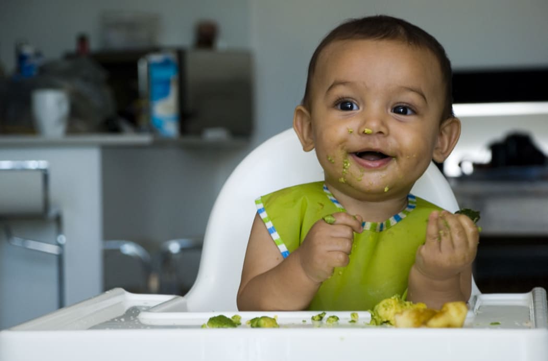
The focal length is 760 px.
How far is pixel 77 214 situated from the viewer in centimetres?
264

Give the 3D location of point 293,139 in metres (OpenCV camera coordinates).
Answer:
(0.03, -0.06, 1.09)

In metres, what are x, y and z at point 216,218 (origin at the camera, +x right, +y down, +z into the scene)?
(-0.08, 0.05, 1.06)

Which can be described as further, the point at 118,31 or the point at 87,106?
the point at 118,31

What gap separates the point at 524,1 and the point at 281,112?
165cm

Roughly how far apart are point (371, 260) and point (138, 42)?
13.4ft

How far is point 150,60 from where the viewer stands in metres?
3.47

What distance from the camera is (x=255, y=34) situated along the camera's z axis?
16.4 ft

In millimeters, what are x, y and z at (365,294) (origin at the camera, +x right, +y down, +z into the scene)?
(108, 134, 895)

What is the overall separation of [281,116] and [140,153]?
1778mm

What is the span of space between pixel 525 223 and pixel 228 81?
1905 millimetres

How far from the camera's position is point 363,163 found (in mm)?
814

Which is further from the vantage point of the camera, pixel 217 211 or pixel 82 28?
pixel 82 28

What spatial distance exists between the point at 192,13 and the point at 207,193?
120 centimetres

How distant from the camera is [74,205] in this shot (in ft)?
8.68

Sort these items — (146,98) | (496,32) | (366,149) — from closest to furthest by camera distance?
(366,149), (146,98), (496,32)

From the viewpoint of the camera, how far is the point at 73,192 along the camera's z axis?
264 cm

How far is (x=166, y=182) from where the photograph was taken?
381cm

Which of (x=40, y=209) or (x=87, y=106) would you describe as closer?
(x=40, y=209)

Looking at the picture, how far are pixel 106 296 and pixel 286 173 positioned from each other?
407mm

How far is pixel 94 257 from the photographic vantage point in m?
2.63

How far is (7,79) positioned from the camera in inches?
118

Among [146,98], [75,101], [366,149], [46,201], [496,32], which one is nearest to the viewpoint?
[366,149]
